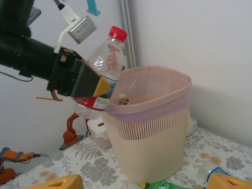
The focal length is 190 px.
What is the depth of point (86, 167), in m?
0.682
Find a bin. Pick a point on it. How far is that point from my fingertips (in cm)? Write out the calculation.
Where the fingertips would meet: at (145, 183), depth ≈ 9.4 cm
Bin: at (148, 130), depth ≈ 45.8 cm
Forward = object depth − fingertip depth = 45.8 − 9.4 = 36.4 cm
Right of the fingertips ≈ 1.0 cm
Down from the fingertips ≈ 0.3 cm
Straight-line distance = √(forward² + right² + down²) = √(36.4² + 1.0² + 0.3²) = 36.4 cm
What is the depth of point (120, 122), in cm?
44.6
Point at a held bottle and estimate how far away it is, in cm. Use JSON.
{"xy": [108, 57], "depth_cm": 33.4}
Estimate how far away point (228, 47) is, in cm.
62.8
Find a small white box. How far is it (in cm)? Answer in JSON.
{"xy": [100, 135], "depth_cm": 72.2}
